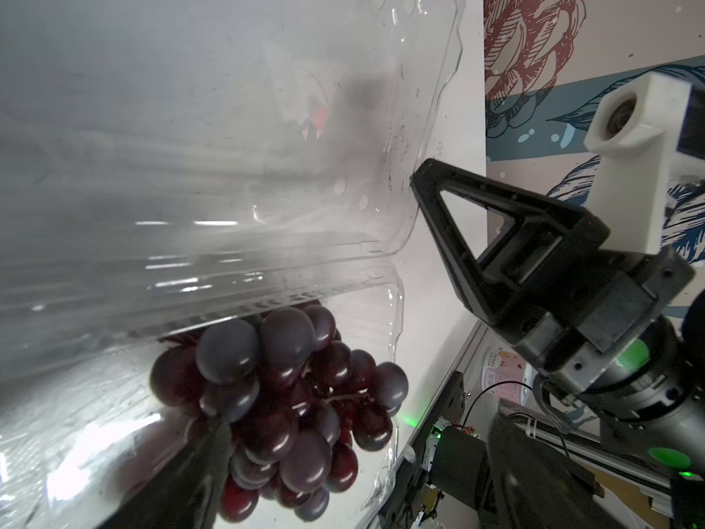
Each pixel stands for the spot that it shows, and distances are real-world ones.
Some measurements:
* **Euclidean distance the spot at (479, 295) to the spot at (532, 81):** 41.3 centimetres.
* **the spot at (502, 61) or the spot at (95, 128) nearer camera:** The spot at (95, 128).
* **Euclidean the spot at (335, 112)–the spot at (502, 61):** 37.4 centimetres.
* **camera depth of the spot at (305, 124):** 17.3 centimetres.
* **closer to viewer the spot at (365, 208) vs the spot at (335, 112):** The spot at (335, 112).
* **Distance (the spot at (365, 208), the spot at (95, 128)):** 15.7 centimetres.
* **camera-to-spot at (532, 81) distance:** 40.5 centimetres.
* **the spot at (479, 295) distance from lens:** 14.0 centimetres.
